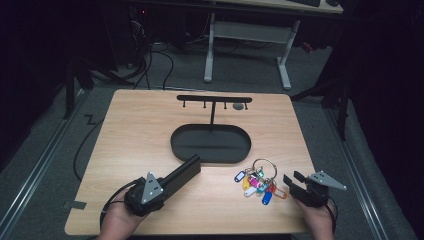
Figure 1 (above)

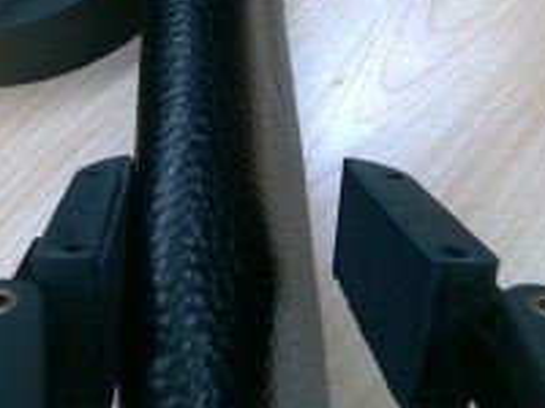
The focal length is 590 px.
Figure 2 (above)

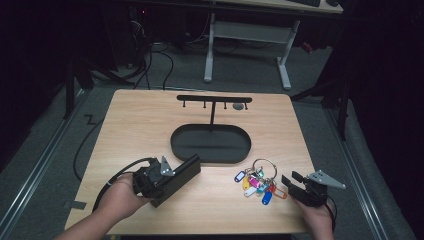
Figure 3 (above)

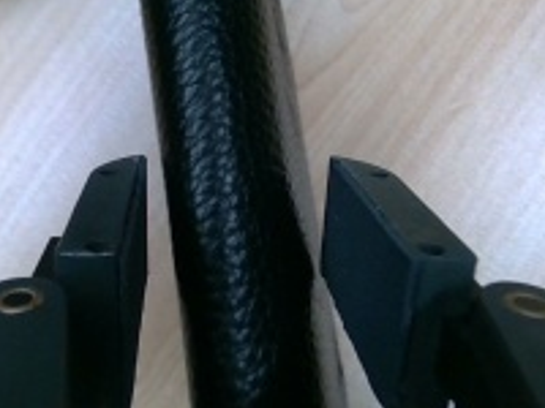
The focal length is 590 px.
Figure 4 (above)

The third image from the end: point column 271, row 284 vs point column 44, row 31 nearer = point column 271, row 284
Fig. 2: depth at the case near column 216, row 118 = 9.5 centimetres
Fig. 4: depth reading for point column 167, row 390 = 18.1 centimetres
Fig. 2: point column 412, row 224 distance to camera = 8.6 centimetres
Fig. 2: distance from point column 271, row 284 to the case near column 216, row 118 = 2.8 centimetres
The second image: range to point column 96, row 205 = 8.4 centimetres
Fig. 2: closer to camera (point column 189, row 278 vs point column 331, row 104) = point column 189, row 278
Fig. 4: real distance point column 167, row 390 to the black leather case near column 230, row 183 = 11.1 centimetres
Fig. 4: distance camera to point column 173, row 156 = 9.4 centimetres
